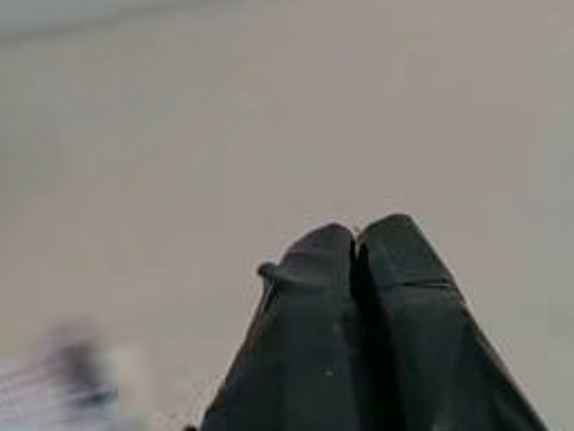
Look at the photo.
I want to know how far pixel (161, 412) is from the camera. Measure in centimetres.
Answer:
64.4 cm
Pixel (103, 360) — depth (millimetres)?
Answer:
689 mm
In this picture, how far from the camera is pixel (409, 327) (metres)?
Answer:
0.080 m
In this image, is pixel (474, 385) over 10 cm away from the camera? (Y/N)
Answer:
N
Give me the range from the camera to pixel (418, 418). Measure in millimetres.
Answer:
72 mm
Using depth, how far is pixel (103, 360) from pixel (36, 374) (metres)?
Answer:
0.050 m
